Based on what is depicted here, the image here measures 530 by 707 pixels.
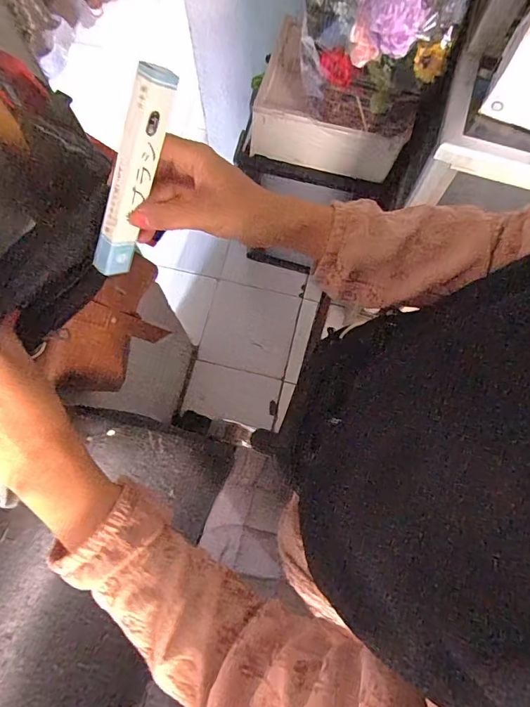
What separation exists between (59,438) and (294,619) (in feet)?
0.699

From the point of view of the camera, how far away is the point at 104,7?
6.241 ft

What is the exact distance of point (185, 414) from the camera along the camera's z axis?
143.8 centimetres

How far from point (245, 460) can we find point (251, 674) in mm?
610

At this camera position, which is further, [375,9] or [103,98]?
[103,98]

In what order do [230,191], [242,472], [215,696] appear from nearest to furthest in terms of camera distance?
[215,696] → [230,191] → [242,472]

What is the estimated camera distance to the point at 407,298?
40.4 centimetres

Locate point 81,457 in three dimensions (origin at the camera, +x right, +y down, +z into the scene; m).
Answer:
(-0.130, 0.074, 0.315)

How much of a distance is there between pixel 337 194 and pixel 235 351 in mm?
613

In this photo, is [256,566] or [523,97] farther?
[256,566]

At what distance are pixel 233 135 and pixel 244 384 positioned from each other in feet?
2.668

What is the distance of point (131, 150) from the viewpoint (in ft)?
1.026

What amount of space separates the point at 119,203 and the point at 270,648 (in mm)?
334

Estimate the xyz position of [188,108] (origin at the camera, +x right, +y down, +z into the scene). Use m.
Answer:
(-0.337, -1.071, 1.935)

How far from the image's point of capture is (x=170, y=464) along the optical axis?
61.1cm

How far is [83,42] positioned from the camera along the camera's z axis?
6.245ft

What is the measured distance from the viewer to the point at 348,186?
1.082m

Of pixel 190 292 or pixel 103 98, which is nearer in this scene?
pixel 190 292

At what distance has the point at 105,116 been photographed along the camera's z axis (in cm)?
202.1

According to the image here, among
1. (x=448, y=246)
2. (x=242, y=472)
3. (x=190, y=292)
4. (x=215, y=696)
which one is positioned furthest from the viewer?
(x=190, y=292)

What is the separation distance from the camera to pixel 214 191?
338mm

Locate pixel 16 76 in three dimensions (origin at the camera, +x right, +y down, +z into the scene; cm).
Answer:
(-20.1, -22.4, 35.8)

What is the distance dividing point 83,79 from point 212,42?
3.535 ft
